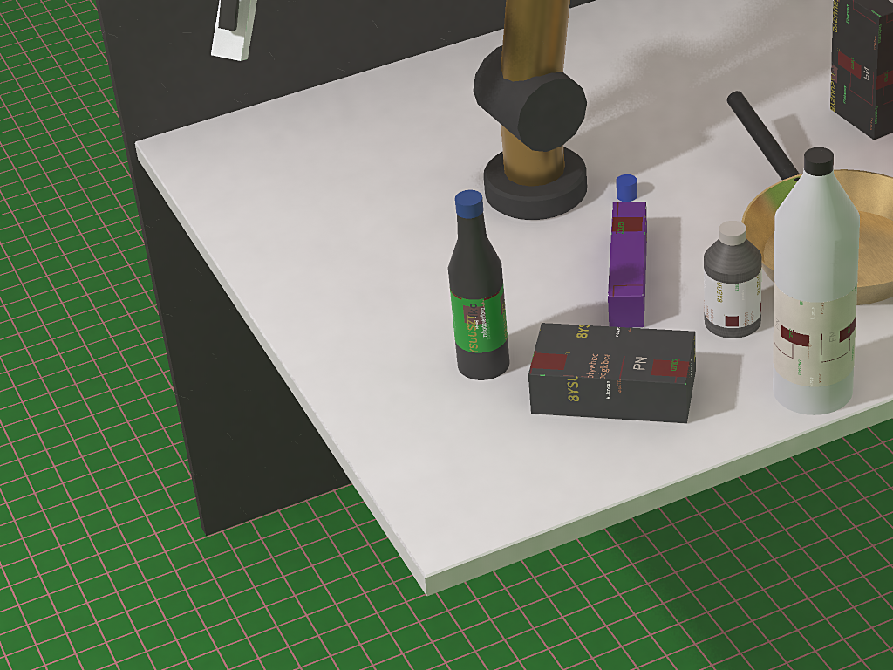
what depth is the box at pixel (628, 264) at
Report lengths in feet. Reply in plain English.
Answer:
Looks like 8.6 feet.
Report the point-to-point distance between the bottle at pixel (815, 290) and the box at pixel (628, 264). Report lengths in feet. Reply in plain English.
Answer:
About 1.1 feet apart.
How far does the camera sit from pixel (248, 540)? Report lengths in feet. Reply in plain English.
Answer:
That's 11.2 feet.
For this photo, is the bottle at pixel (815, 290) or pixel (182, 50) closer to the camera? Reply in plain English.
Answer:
The bottle at pixel (815, 290) sits closer.
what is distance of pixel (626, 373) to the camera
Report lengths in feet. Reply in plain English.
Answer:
The depth is 8.0 feet.
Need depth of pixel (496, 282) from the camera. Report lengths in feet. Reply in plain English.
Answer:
I'd estimate 8.1 feet.
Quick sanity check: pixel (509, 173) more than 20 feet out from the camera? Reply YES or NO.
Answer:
NO
